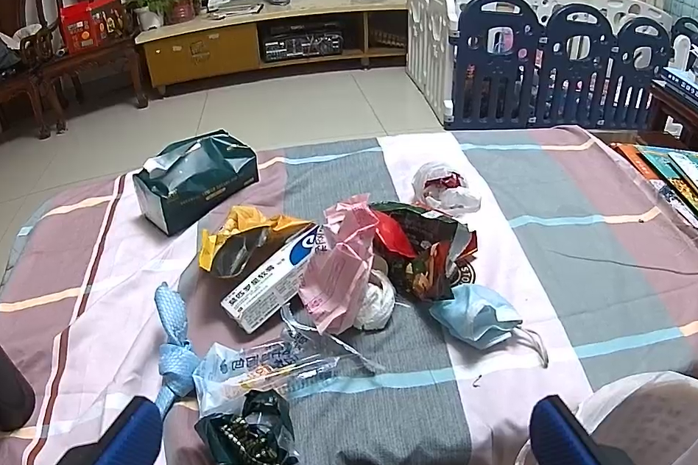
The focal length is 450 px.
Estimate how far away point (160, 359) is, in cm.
41.8
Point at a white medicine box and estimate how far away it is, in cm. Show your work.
Pixel: (275, 278)
Opposite edges: (235, 319), (325, 237)
Size in pixels = sqrt((325 - 235)**2 + (319 - 237)**2) = 122 px
Physical size ~ 11.8 cm
Distance = focal length * physical size / size in pixels = 450 * 11.8 / 122 = 43.5 cm
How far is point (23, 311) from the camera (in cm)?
47.3
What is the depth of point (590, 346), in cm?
40.7
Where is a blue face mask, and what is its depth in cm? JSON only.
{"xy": [477, 315], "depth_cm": 39.5}
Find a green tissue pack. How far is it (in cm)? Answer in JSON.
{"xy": [197, 179], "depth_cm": 56.0}
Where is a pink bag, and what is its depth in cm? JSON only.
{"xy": [341, 263], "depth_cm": 39.6}
